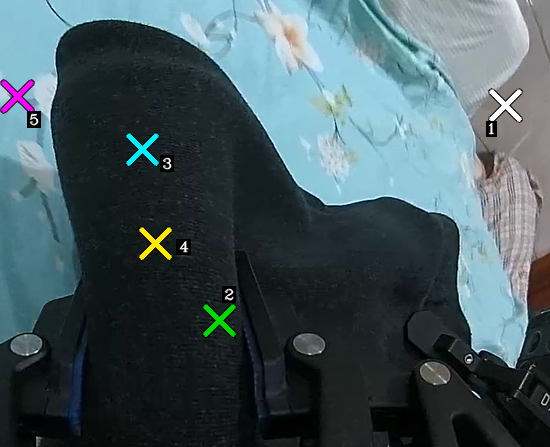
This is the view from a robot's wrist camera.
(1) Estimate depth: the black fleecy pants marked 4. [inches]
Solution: 3.6 inches
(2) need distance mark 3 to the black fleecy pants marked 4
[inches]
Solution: 0.9 inches
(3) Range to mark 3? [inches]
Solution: 3.9 inches
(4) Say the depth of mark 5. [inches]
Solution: 6.8 inches
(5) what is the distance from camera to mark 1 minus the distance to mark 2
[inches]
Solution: 51.2 inches
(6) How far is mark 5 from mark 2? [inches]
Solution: 6.3 inches
